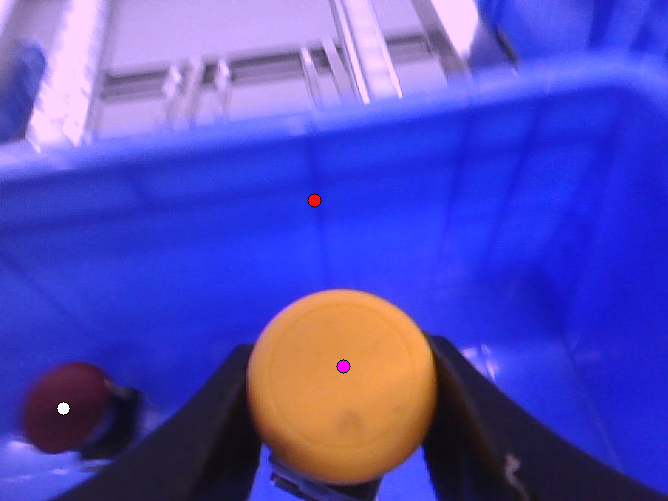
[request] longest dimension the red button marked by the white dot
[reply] 5.5 cm
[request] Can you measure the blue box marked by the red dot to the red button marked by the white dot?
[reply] 14.3 cm
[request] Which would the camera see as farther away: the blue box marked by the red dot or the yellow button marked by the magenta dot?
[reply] The blue box
